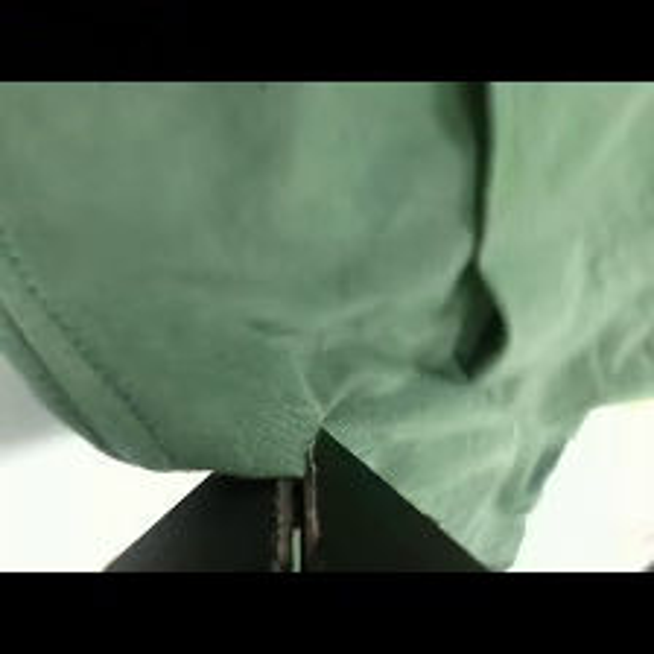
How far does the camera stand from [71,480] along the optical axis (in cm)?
15.2

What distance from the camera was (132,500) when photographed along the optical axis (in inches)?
6.59

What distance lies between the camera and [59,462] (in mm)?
148

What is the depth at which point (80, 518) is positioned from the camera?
6.28 inches

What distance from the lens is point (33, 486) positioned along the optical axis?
146 mm

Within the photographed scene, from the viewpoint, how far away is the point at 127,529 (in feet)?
0.562
